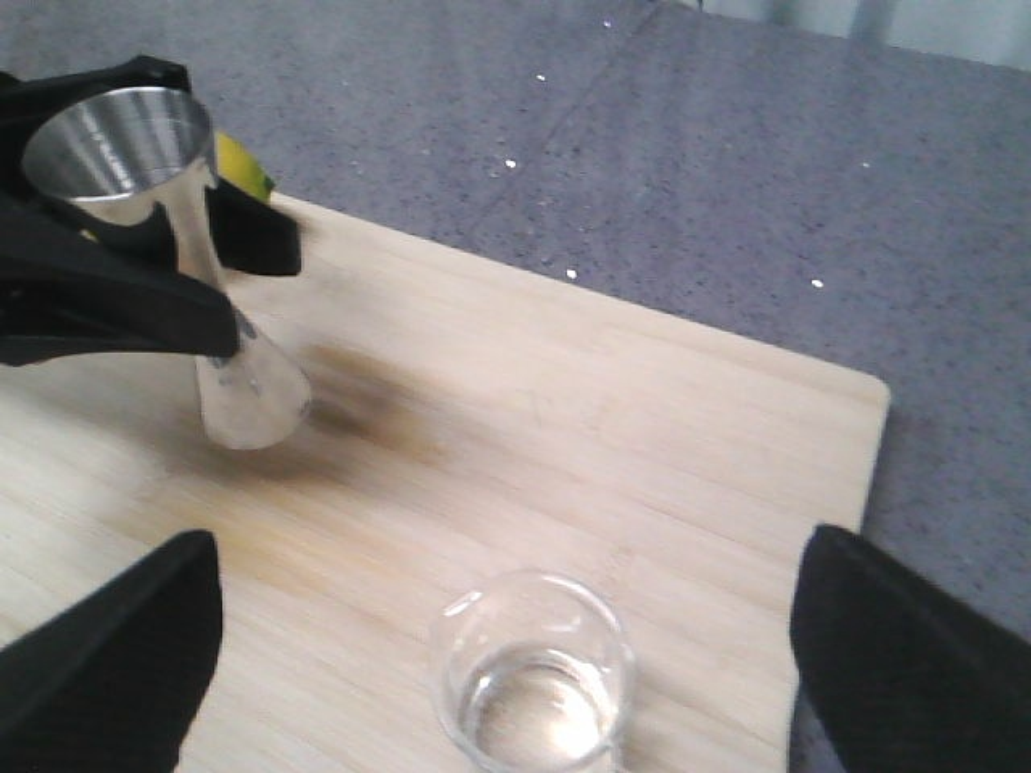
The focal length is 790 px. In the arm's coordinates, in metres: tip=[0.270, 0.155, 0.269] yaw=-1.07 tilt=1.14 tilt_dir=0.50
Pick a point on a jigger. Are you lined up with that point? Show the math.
Jigger: pixel (123, 153)
Spot straight below the gripper: below the image
Gap right in the image ≈ -0.103 m
Gap up in the image ≈ 0.130 m
Image right, in the arm's axes = (cos(yaw), sin(yaw)) = (cos(-1.07), sin(-1.07)) = (0.480, -0.877)
Image up, in the arm's axes = (-sin(yaw), cos(yaw)) = (0.877, 0.480)
Move = gap right * image right + gap up * image up = -0.103 * (0.480, -0.877) + 0.130 * (0.877, 0.480) = (0.065, 0.153) m
New position = tip + move = (0.270, 0.155) + (0.065, 0.153) = (0.335, 0.308) m
Length of the move = sqrt(0.065^2 + 0.153^2) = 0.166 m
Lined up (within 0.02 m)? 0.166 >= 0.02, so no
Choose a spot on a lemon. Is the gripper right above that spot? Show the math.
Lemon: pixel (237, 165)
Spot straight below the gripper: below the image
Gap right in the image ≈ -0.125 m
Gap up in the image ≈ 0.260 m
Image right, in the arm's axes = (cos(yaw), sin(yaw)) = (cos(-1.07), sin(-1.07)) = (0.480, -0.877)
Image up, in the arm's axes = (-sin(yaw), cos(yaw)) = (0.877, 0.480)
Move = gap right * image right + gap up * image up = -0.125 * (0.480, -0.877) + 0.260 * (0.877, 0.480) = (0.168, 0.234) m
New position = tip + move = (0.270, 0.155) + (0.168, 0.234) = (0.438, 0.389) m
Length of the move = sqrt(0.168^2 + 0.234^2) = 0.288 m
Lined up (within 0.02 m)? 0.288 >= 0.02, so no
